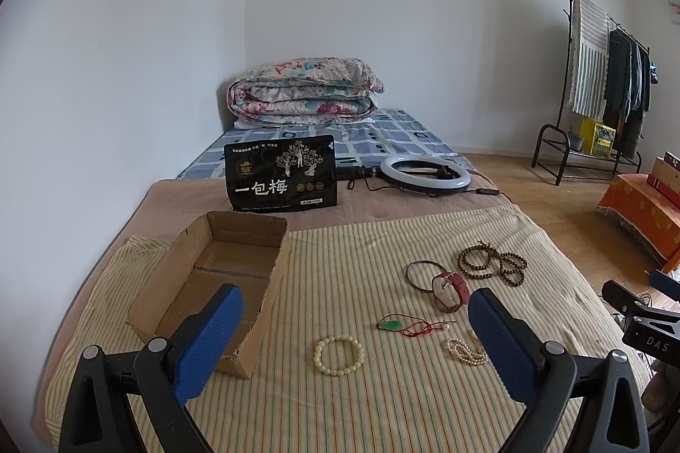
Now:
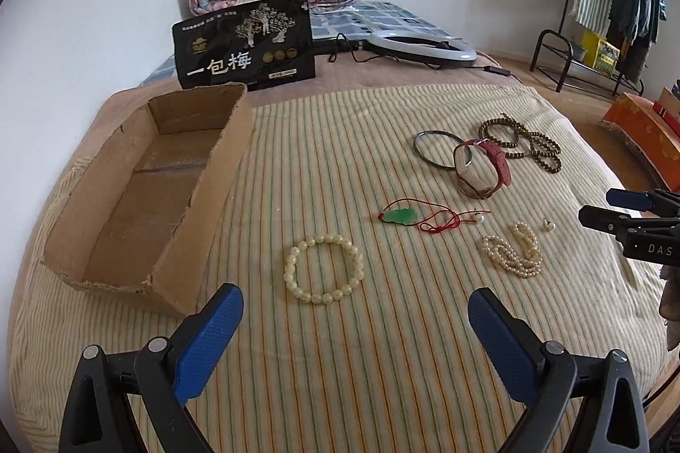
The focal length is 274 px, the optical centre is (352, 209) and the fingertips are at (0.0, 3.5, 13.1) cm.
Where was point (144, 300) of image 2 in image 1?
[226, 363]
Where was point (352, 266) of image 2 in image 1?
[357, 355]
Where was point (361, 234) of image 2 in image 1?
[364, 336]
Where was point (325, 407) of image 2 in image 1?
[334, 435]
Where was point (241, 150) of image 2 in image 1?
[282, 269]
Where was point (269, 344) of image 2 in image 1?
[302, 397]
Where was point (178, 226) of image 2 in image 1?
[253, 324]
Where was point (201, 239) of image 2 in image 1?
[261, 331]
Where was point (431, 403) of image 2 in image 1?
[401, 438]
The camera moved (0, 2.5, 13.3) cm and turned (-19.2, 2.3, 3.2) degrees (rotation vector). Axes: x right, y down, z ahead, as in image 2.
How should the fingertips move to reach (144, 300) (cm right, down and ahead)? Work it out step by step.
In image 1: (226, 363)
Lens distortion: too large to triangulate
Estimated depth ≈ 13.4 cm
Right of the camera ≈ -13.7 cm
Down from the camera ≈ 5.9 cm
From the fingertips = (right, down, depth) - fingertips = (-13.7, 5.9, 13.4) - (0.0, 3.5, 13.1) = (-13.7, 2.4, 0.3) cm
Is that point where the fingertips would close? no
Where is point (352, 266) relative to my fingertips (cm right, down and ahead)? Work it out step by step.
In image 1: (357, 355)
Lens distortion: too large to triangulate
Estimated depth ≈ 20.6 cm
Right of the camera = (x - centre x) · depth / focal length = (352 - 352) · 20.6 / 274 = 0.0 cm
Down from the camera = (y - centre y) · depth / focal length = (266 - 209) · 20.6 / 274 = 4.3 cm
From the fingertips = (right, down, depth) - fingertips = (0.0, 4.3, 20.6) - (0.0, 3.5, 13.1) = (0.0, 0.8, 7.5) cm
Is that point where the fingertips would close? no
